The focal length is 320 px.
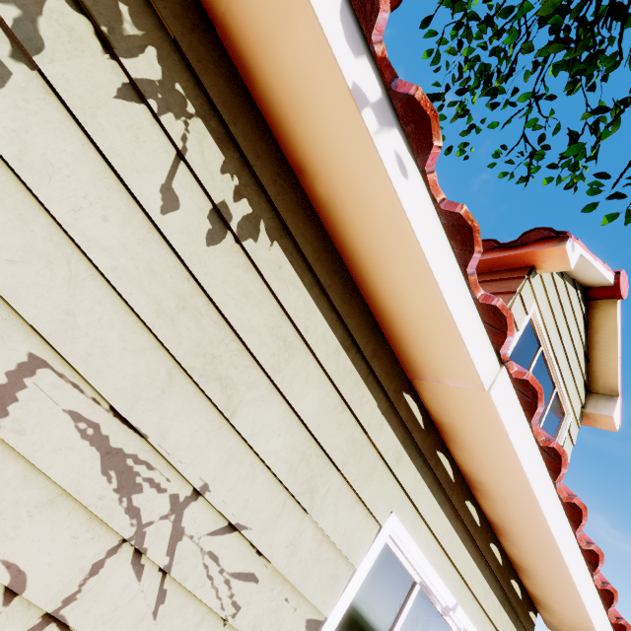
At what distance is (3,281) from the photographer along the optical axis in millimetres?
936

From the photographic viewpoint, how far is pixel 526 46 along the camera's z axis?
290 cm

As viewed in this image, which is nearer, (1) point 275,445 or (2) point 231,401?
(2) point 231,401

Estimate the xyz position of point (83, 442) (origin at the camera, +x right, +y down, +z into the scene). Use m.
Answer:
(-0.77, 0.42, 1.04)

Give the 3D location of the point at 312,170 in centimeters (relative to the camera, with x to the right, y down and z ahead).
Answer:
(-2, -67, 146)

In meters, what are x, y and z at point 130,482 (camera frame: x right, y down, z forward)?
(-0.65, 0.59, 1.11)

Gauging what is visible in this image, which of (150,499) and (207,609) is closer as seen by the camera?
(150,499)

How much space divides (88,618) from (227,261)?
131 centimetres

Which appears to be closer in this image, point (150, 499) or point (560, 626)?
point (150, 499)

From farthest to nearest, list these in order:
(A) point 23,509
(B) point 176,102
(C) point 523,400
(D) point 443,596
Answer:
1. (D) point 443,596
2. (C) point 523,400
3. (B) point 176,102
4. (A) point 23,509

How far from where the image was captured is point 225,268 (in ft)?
4.35

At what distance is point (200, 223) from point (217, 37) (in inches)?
31.7

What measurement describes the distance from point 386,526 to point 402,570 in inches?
17.1

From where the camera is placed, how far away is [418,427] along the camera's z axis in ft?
6.63

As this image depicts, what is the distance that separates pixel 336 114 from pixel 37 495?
5.37 feet

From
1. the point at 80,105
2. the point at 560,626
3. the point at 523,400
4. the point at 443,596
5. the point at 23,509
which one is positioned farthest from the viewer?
the point at 560,626

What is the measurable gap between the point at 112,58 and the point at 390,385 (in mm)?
1925

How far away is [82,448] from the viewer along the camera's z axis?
1038mm

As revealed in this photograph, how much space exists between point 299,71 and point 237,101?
1.09ft

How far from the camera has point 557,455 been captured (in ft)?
6.67

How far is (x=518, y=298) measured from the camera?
9.39ft

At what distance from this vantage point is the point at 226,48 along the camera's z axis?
53.4 inches

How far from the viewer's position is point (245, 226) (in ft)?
4.53
